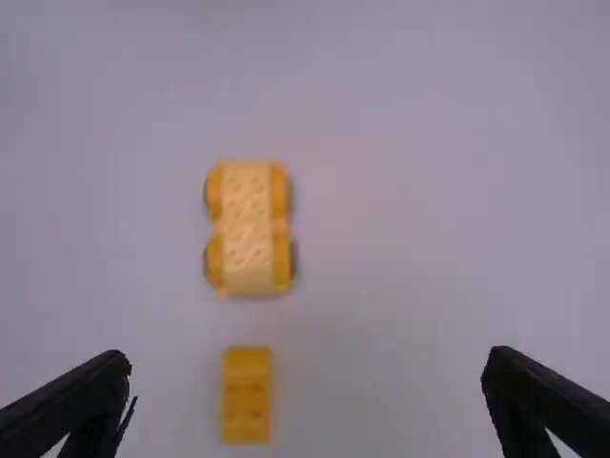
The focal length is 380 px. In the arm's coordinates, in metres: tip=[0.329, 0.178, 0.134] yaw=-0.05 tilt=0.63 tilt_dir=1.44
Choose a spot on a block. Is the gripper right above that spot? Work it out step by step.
Block: at (246, 415)
Where the gripper would land: (295, 325)
Offset right in the picture ≈ -0.031 m
Offset up in the picture ≈ -0.054 m
Picture right, in the arm's axes = (cos(yaw), sin(yaw)) = (cos(-0.05), sin(-0.05)) = (0.999, -0.050)
Picture up, in the arm's axes = (-sin(yaw), cos(yaw)) = (0.050, 0.999)
Move = offset right × picture right + offset up × picture up = -0.031 × (0.999, -0.050) + (-0.054) × (0.050, 0.999) = (-0.034, -0.052) m
New position = tip + move = (0.329, 0.178) + (-0.034, -0.052) = (0.295, 0.126) m
Length of the move = √((-0.034)² + (-0.052)²) = 0.062 m
Lined up (within 0.02 m)? 0.062 ≥ 0.02, so no
